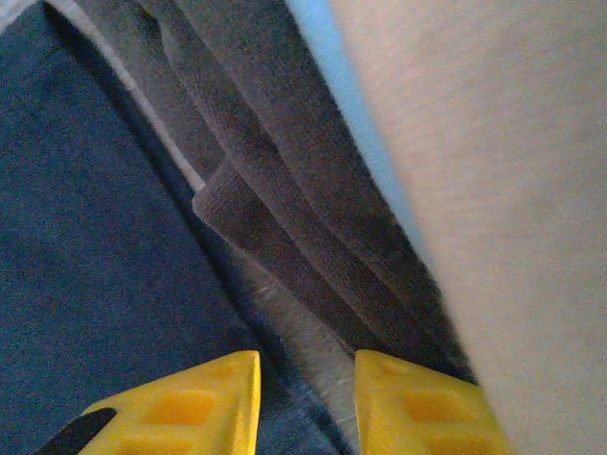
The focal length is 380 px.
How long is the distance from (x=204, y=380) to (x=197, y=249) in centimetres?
4.0

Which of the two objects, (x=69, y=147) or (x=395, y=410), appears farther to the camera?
(x=69, y=147)

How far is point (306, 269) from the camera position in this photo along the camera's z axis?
9.4 centimetres

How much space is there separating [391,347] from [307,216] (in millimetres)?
35

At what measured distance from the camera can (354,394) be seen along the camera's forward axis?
10.1 cm

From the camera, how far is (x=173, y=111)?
0.326ft

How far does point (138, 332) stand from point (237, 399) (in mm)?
49

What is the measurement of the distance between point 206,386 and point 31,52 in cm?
10.3

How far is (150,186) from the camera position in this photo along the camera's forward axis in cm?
10.4

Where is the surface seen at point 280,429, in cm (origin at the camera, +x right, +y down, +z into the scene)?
(-0.6, 5.5, 10.2)

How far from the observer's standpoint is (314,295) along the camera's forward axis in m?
0.094

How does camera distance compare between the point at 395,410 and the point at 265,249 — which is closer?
the point at 395,410

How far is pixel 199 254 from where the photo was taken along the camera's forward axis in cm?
10.4

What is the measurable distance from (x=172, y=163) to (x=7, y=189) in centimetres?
4.8

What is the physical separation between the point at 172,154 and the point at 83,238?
0.034 m

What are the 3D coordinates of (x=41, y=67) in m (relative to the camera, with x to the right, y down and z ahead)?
(-0.073, -0.045, 0.105)

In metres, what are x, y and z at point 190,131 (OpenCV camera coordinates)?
(-0.029, -0.025, 0.098)

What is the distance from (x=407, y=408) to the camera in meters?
0.070

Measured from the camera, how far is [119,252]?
104 millimetres

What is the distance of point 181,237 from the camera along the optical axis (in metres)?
0.104

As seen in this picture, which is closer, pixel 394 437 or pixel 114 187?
pixel 394 437
